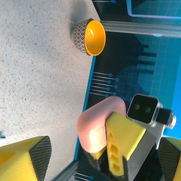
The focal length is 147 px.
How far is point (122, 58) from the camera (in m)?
0.759
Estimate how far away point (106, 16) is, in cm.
71.6
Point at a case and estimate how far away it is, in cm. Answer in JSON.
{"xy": [97, 126], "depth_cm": 12.9}
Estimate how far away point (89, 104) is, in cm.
77.8
